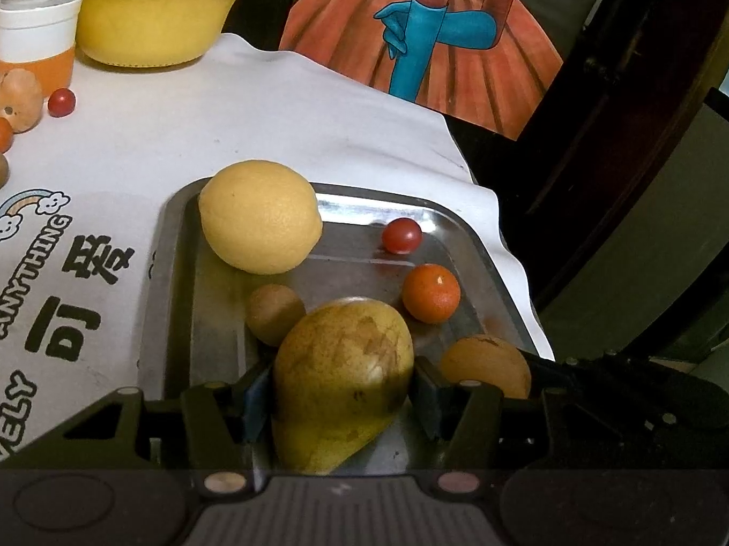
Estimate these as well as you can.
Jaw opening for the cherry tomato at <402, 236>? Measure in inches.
1.0 inches wide.
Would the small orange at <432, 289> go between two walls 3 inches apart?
Yes.
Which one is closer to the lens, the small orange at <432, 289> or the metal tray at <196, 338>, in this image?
Looks like the metal tray.
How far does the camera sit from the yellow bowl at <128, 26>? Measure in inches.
Roughly 10.9 inches.
